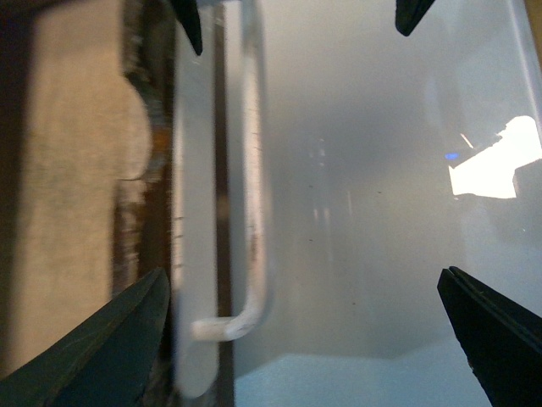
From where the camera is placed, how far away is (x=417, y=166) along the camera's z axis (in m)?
0.268

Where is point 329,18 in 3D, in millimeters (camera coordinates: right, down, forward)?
(56, -182, 322)

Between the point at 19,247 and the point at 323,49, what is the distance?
0.969 ft

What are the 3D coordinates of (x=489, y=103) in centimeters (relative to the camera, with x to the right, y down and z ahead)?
(16.7, -8.0, 25.6)

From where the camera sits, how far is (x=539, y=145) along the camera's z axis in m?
0.238

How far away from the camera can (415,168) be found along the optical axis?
0.883 feet

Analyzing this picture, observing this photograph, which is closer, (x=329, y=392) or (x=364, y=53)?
(x=329, y=392)

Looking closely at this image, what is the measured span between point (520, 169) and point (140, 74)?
256 millimetres

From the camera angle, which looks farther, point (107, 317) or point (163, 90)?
point (163, 90)

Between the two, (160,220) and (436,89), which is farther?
(436,89)

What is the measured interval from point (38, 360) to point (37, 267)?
0.186 m

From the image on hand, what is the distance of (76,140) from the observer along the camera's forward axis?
0.723 ft

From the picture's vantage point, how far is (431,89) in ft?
0.901

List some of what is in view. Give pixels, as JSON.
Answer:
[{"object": "handle", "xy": [254, 170]}]

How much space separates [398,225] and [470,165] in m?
0.069

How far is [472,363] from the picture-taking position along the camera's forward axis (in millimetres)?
89

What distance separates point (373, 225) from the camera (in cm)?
27.4

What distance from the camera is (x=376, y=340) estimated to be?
0.257 m
